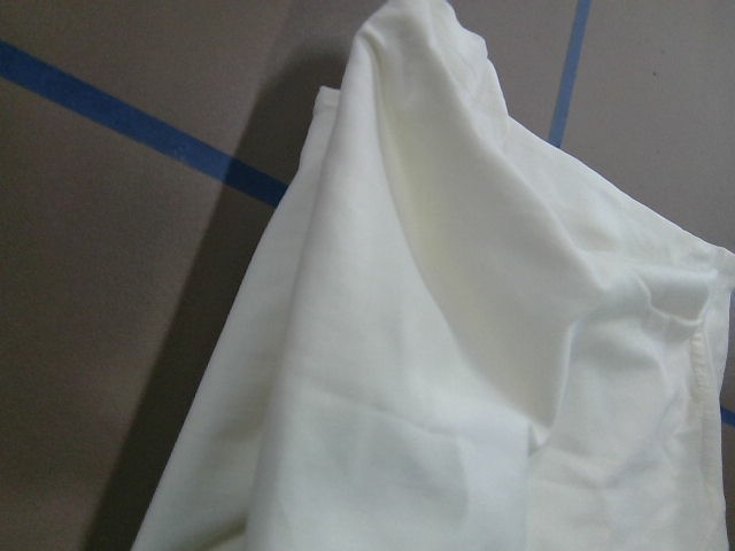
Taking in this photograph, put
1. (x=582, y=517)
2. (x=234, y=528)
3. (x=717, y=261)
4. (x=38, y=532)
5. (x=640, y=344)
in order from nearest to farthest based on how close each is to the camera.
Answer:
(x=38, y=532) < (x=234, y=528) < (x=582, y=517) < (x=640, y=344) < (x=717, y=261)

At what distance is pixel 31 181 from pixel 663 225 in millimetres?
307

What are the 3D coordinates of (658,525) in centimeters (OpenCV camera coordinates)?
(15.8, 13.4, 28.9)

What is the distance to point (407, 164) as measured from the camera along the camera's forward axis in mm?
211

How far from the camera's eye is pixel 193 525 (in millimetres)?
164

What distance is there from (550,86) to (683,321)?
0.521ft

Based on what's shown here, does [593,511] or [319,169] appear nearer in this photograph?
[319,169]

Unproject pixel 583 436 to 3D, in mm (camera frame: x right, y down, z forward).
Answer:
(105, 77, 261)

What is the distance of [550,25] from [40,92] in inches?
9.63

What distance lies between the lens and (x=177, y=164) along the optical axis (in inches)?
6.85

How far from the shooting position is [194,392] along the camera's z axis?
17.2 cm

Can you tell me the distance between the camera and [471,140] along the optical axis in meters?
0.218

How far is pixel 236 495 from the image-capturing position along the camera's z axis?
17.0 cm

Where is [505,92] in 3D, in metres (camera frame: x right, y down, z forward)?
(0.067, -0.091, 0.260)

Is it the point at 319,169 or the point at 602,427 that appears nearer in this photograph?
the point at 319,169

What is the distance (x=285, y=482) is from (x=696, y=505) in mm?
272

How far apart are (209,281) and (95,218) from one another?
0.039 metres

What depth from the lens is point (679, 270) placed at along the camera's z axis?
0.309 metres

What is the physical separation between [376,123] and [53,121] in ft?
0.346

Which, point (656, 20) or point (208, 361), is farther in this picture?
point (656, 20)

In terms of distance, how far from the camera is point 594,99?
0.984 ft

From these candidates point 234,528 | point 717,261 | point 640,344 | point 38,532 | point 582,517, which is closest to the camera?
point 38,532

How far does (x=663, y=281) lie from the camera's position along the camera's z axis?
0.974ft
